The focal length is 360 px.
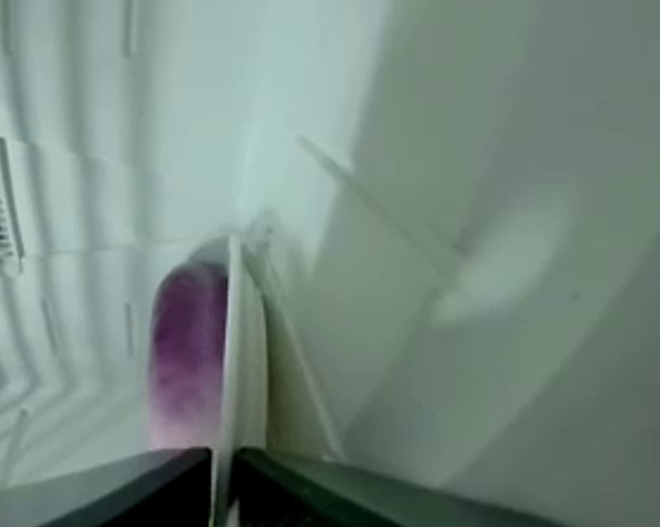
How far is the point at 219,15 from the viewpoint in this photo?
148mm

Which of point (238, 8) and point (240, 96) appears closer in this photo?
point (238, 8)

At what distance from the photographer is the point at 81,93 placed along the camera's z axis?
143 mm

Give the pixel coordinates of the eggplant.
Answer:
(188, 350)

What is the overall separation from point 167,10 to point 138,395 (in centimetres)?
28.7

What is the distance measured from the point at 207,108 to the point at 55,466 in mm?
276

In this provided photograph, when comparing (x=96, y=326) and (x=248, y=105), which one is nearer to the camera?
(x=248, y=105)

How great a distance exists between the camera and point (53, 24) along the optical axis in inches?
4.70

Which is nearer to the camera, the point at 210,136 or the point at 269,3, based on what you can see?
the point at 269,3

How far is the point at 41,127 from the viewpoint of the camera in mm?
142

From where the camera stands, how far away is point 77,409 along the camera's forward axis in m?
0.236

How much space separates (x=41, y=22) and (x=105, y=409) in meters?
0.283

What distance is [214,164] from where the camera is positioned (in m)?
0.190

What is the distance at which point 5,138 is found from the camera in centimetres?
13.6

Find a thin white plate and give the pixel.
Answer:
[240,373]

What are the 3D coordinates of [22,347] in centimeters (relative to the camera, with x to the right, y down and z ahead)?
(-23.2, 6.5, 20.5)

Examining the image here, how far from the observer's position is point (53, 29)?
4.74 inches

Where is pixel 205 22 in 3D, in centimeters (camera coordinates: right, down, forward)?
(-5.3, -11.7, 14.8)

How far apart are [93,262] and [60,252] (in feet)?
0.074
